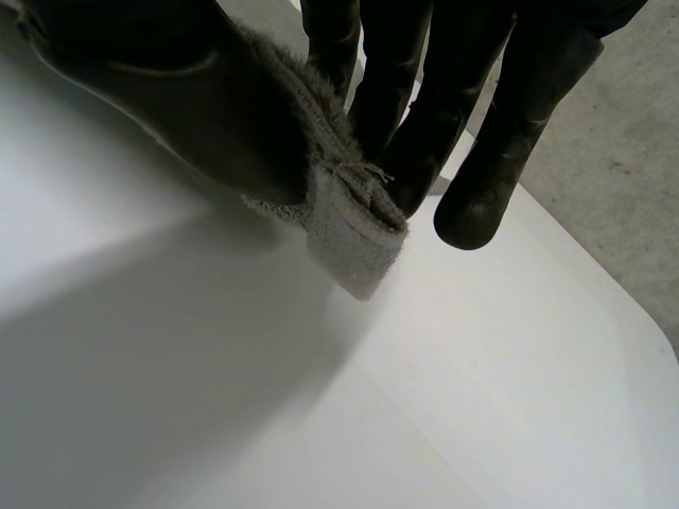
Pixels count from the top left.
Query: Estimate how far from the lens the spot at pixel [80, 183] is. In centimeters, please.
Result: ~15.9 cm
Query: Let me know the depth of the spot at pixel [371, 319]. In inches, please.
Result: ~8.6 in
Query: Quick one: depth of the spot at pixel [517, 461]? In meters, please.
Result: ~0.215 m
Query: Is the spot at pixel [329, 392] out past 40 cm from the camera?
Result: no
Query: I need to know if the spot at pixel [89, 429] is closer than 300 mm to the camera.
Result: yes
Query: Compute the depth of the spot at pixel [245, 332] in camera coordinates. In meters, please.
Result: ~0.167 m
